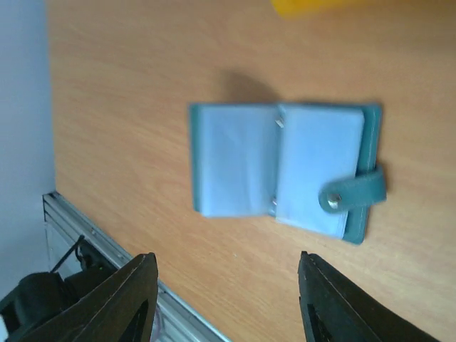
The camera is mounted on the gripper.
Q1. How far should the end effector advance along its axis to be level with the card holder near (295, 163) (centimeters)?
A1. 13.5 centimeters

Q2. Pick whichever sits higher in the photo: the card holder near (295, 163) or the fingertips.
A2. the card holder near (295, 163)

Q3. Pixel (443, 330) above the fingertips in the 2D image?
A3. no

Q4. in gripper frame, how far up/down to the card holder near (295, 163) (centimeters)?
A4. down: 2.3 centimeters

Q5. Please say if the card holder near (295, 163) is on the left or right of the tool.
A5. right

